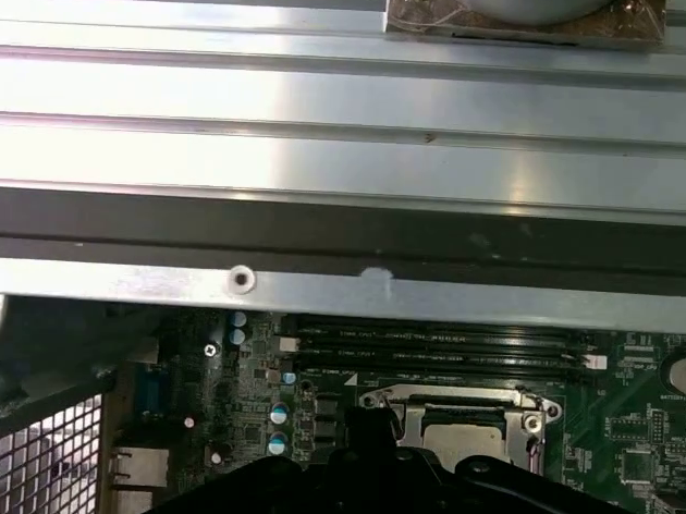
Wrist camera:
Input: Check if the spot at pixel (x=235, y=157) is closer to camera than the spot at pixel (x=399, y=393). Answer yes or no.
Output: No
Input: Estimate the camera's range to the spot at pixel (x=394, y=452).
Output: 11.6 centimeters
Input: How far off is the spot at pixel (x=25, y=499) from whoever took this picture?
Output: 14.0 centimeters
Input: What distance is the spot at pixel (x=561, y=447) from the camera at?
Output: 21.8 centimeters
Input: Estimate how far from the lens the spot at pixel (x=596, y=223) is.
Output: 7.3 centimeters
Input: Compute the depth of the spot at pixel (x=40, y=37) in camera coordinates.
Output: 25.0 centimeters
